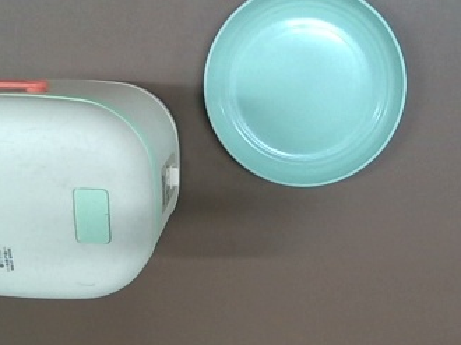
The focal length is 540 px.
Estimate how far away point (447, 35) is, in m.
0.536
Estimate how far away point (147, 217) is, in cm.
42.2
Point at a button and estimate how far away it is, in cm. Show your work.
Location: (91, 200)
Edges: (91, 189), (91, 242)
Size in the image = 242 - 189 = 53 px
Physical size ≈ 4.2 cm
Distance = focal length · physical size / size in the image = 540 · 4.2 / 53 = 42.8 cm
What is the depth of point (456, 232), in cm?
60.2
